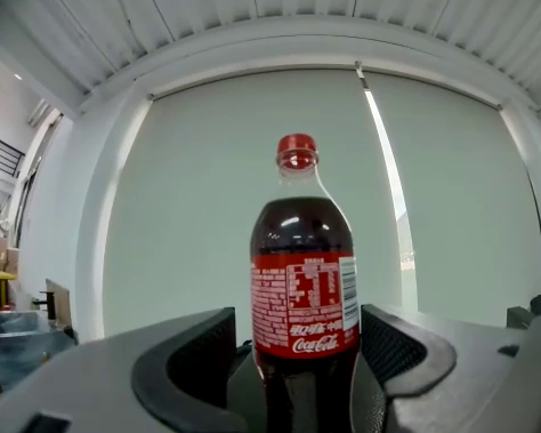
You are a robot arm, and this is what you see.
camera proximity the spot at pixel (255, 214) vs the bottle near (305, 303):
The bottle near (305, 303)
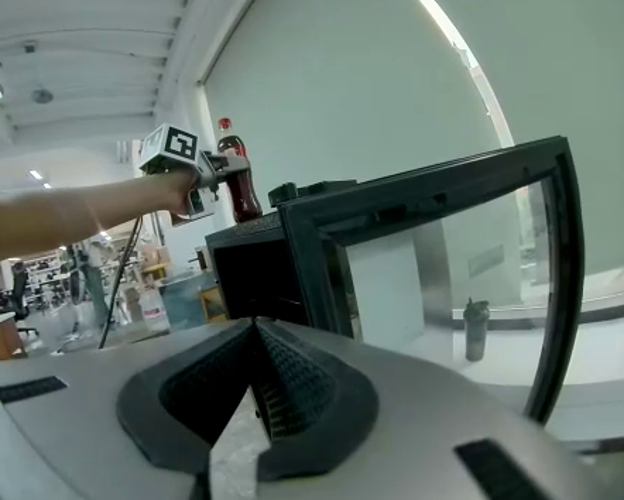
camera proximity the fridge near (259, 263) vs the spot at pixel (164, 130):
The spot at pixel (164, 130)
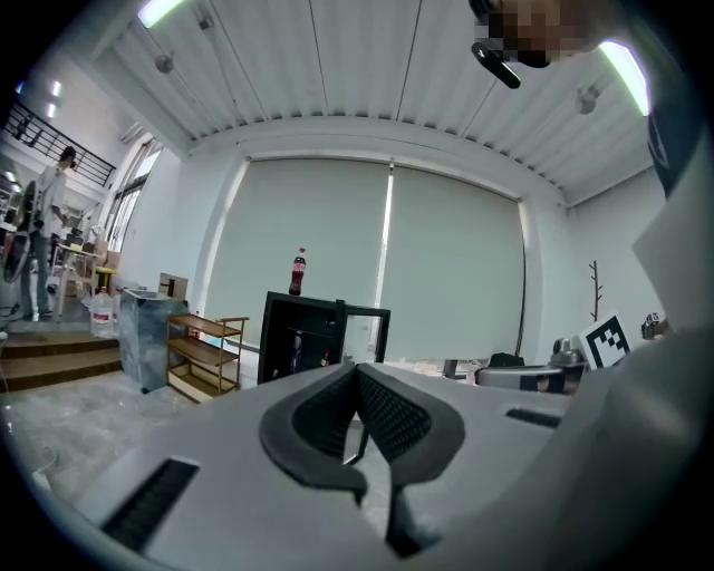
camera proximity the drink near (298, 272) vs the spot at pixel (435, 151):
The drink near (298, 272)
